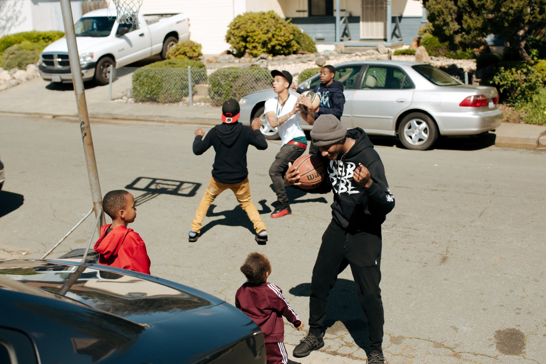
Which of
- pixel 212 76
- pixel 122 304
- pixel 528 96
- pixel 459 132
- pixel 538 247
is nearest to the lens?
pixel 122 304

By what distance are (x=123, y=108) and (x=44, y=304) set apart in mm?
14032

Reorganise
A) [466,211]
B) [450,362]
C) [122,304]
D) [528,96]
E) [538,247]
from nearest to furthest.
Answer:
[122,304], [450,362], [538,247], [466,211], [528,96]

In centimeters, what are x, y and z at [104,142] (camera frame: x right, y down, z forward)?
(-365, -85, 1169)

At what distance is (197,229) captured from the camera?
253 inches

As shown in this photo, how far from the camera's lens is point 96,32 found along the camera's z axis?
18.1 metres

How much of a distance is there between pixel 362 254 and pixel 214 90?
1222 centimetres

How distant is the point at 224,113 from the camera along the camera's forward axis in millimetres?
6041

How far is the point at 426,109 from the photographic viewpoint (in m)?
10.1

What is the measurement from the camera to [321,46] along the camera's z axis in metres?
22.6

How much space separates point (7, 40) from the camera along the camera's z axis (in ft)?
78.7

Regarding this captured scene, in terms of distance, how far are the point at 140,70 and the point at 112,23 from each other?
3.21 m

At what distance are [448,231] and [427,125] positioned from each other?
426 centimetres

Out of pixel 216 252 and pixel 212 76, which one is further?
pixel 212 76

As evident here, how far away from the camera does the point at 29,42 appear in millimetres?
23123

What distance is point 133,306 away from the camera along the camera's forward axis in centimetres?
275

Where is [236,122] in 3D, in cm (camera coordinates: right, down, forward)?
(-41, -68, 615)

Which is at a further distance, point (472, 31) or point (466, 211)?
point (472, 31)

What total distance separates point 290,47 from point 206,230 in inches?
529

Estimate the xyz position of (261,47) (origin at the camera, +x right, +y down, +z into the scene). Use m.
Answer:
(-0.40, -4.64, 18.63)

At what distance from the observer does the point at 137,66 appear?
20.0m

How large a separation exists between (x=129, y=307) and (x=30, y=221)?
18.0 ft
